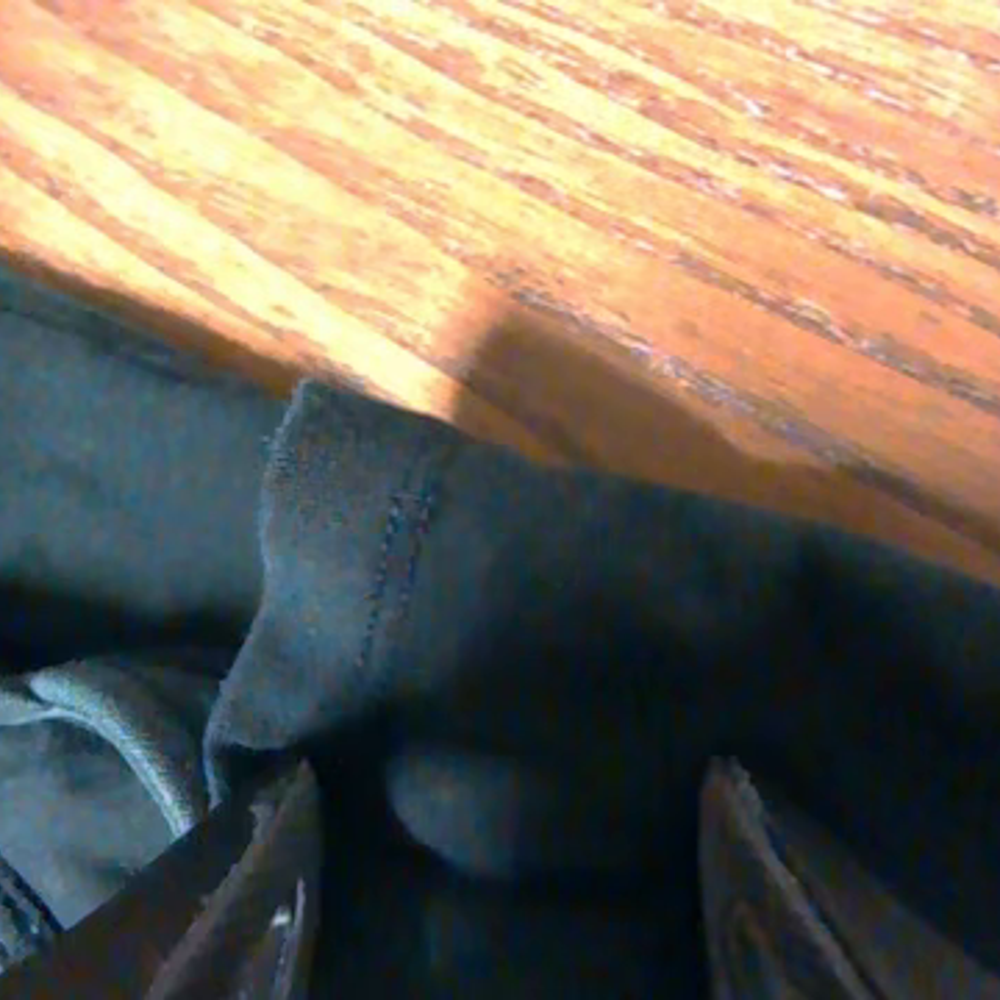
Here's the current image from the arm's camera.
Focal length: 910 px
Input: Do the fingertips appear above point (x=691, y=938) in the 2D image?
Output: Yes.
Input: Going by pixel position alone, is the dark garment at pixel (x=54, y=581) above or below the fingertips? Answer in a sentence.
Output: The dark garment at pixel (x=54, y=581) appears above the fingertips in the picture.
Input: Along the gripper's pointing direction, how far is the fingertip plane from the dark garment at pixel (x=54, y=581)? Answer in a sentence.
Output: Projected onto the approach axis, the distance from the fingertips to the dark garment comes to 2.7 cm.
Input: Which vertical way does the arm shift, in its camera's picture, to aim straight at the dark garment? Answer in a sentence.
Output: In image space, the end effector points at the dark garment after moving up.
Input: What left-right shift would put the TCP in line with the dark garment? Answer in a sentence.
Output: Relative to the jaws, the side-to-side position of the dark garment is 5.8 cm to the left.
